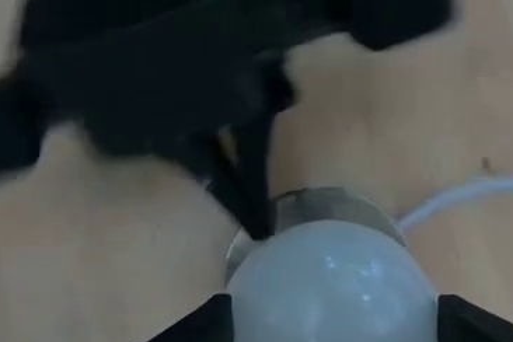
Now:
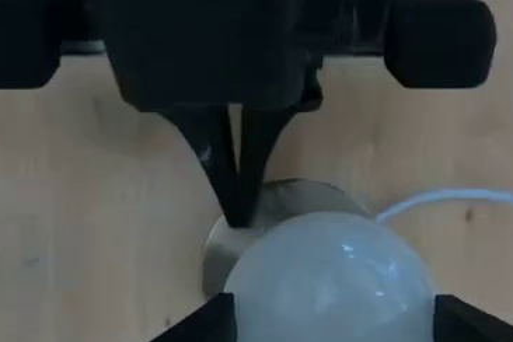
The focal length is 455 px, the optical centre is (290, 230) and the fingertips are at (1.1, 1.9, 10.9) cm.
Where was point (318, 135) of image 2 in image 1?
[312, 136]
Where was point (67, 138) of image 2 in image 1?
[80, 204]
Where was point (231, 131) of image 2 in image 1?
[225, 151]
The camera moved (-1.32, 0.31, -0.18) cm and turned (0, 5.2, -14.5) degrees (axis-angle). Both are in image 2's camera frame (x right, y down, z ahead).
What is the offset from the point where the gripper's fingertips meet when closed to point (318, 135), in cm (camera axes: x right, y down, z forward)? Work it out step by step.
In image 1: (312, 136)
Lens distortion: small
Without the rotation = (312, 136) rotated by (0, -5.2, 14.5) degrees = (294, 140)
Disparity in x = 294 - 318 = -24 px
Pixels from centre = 294 - 290 = 4 px
Depth = (focal length * move right - pixels from centre * move ahead) / disparity = (455 * (-1.32) - 4 * (-0.18)) / (-24) = (-600.6 - (-0.72)) / (-24) = -599.88 / (-24) = 25.0 cm
Right of the camera = (x - centre x) * depth / focal length = (318 - 290) * 25.0 / 455 = 1.5 cm
Down from the camera = (y - centre y) * depth / focal length = (135 - 230) * 25.0 / 455 = -5.2 cm
Offset = (right, down, depth) - fingertips = (1.5, -5.2, 25.0) - (1.1, 1.9, 10.9) = (0.4, -7.1, 14.1) cm
Would closing now pinch that exact spot? no
